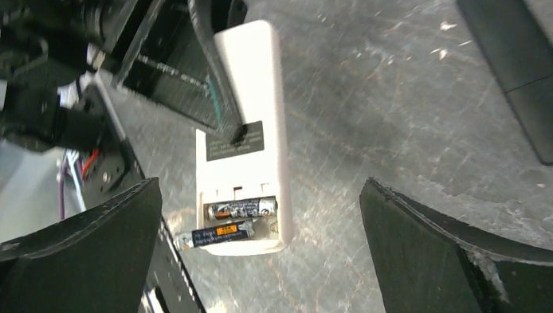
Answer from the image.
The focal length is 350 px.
Which is at less depth: the point at (92,240) or the black remote at (530,80)?
the point at (92,240)
I'd like the distance from the camera to the point at (305,251). No need to be exact.
31 centimetres
So how far is the point at (233,6) from the black remote at (530,80)? No need to be exact.
21 centimetres
Is the point at (233,6) or the point at (108,194) the nearer one?
the point at (233,6)
Need to know if the point at (382,240) is further from the camera than the point at (42,60).
no
Camera-to-point at (376,304) range? No need to be exact.
28 centimetres
How far does the point at (92,240) sit from the point at (376,304)? No need to be exact.
25 centimetres
